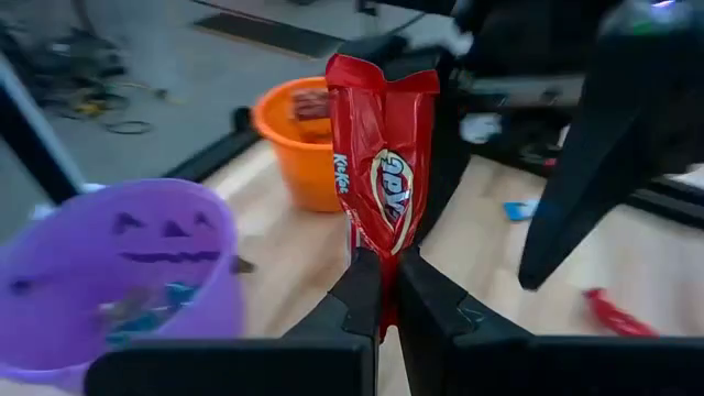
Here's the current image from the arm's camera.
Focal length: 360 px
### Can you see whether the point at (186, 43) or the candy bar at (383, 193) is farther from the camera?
The point at (186, 43)

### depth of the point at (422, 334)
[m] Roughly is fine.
0.07 m

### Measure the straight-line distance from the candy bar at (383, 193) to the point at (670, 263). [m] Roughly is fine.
0.52 m

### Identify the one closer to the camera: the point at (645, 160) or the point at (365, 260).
The point at (365, 260)

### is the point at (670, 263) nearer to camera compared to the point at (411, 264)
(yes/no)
No

